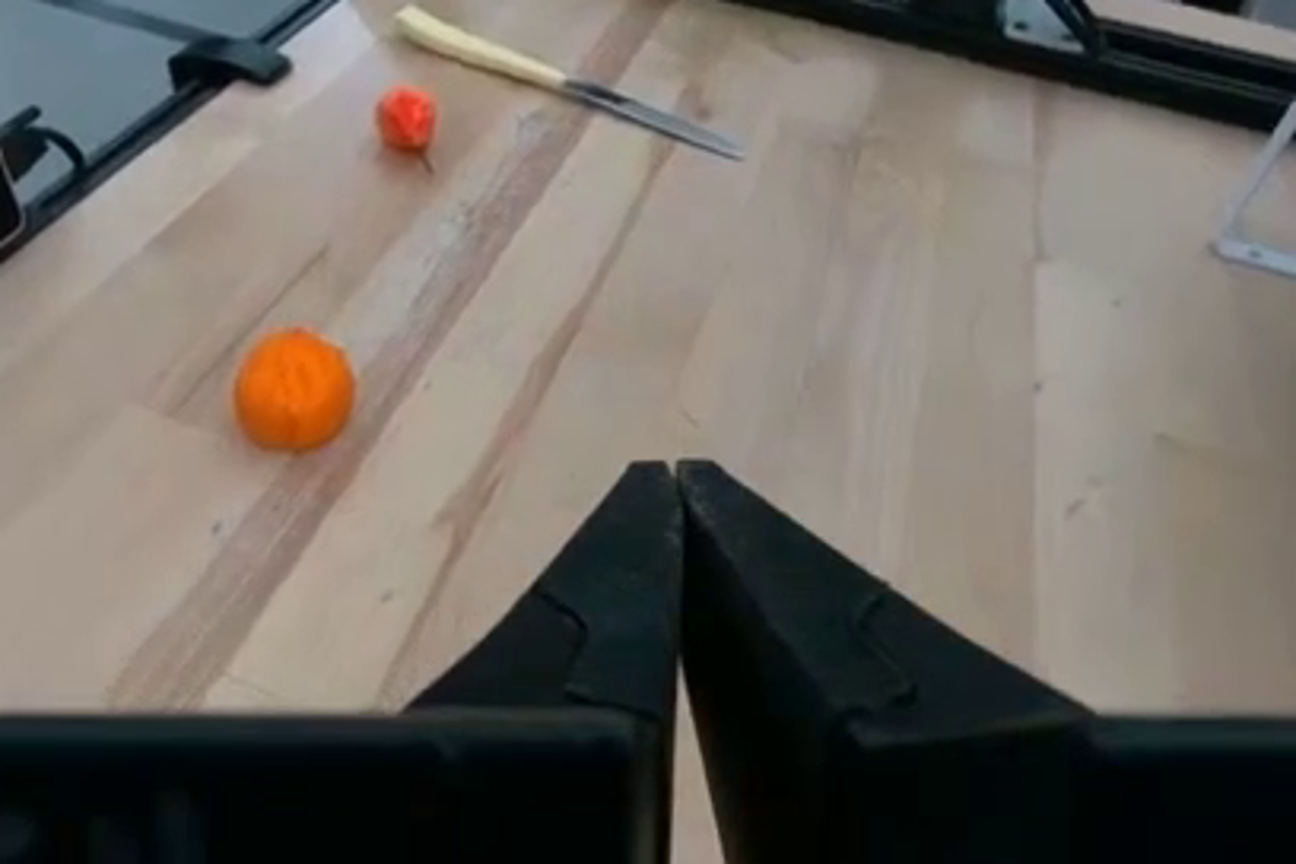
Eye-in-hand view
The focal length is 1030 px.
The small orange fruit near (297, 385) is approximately 4.0 cm in width.
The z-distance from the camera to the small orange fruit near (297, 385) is 35.2 cm.
